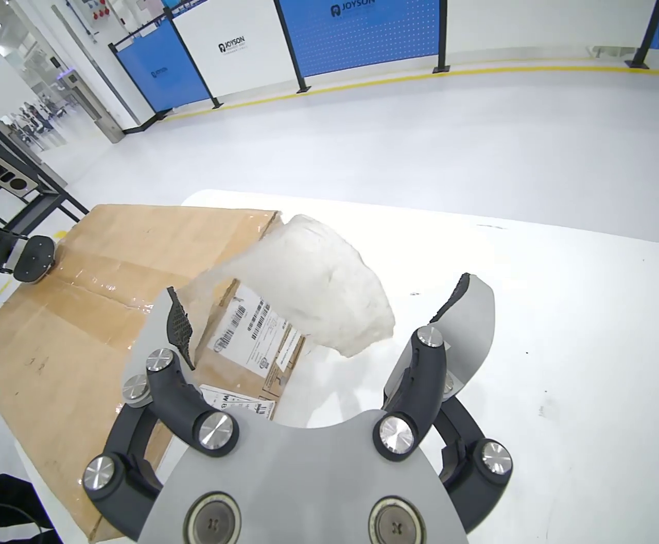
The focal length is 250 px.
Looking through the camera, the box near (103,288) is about 9 inches away.
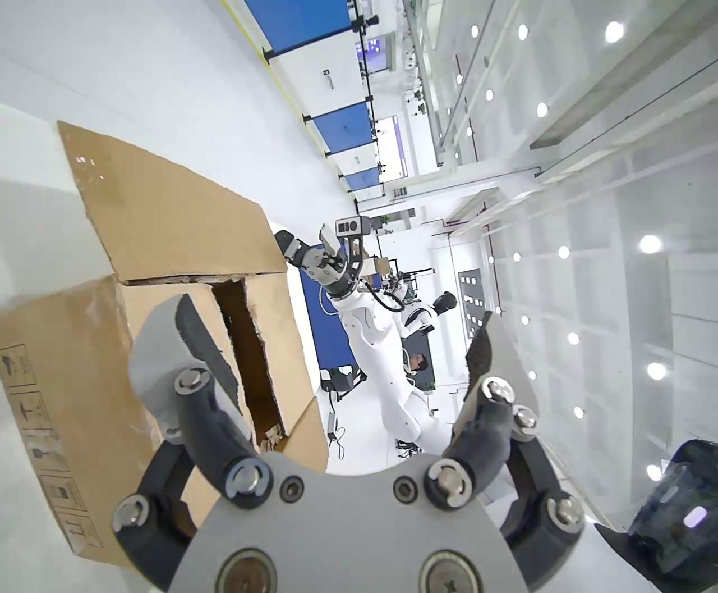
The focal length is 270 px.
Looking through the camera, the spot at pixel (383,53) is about 238 inches away.
